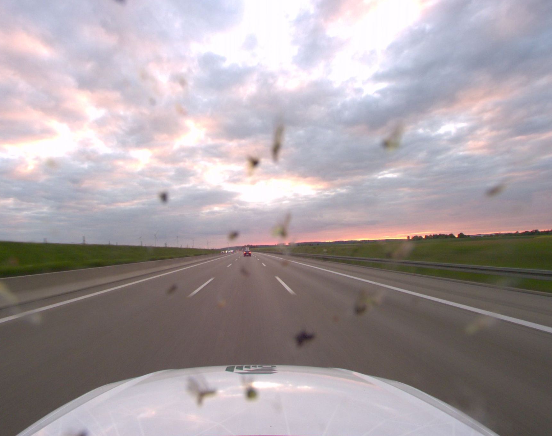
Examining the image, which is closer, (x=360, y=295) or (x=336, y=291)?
(x=360, y=295)

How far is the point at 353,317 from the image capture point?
22.1 ft

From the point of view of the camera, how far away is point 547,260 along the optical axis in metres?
12.9

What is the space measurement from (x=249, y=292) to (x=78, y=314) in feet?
17.1

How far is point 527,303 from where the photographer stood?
827 centimetres

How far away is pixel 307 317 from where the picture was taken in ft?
21.8

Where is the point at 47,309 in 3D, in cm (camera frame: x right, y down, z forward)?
(-620, 241, 764)

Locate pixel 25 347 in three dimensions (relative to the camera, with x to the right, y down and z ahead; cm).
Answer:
(-402, 203, 442)

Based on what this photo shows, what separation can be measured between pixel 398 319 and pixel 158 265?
1994 cm

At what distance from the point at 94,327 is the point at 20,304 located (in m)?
4.50

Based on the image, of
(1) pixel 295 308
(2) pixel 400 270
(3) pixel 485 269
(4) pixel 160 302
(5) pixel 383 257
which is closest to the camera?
(1) pixel 295 308

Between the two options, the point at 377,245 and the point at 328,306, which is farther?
the point at 377,245

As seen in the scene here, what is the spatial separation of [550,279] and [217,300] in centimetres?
982

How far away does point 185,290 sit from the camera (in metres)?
11.0

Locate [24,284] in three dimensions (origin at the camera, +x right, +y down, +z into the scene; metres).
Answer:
(-7.80, 2.01, 8.72)

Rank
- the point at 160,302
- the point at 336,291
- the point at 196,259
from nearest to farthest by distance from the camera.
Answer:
the point at 160,302
the point at 336,291
the point at 196,259

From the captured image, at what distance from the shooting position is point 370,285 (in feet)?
40.6

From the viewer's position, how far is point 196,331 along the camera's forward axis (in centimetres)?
549

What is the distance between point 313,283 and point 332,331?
7627mm

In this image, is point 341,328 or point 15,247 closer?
point 341,328

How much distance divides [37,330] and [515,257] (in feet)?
57.8

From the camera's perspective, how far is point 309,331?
553 cm

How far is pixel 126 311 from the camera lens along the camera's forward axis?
735 centimetres
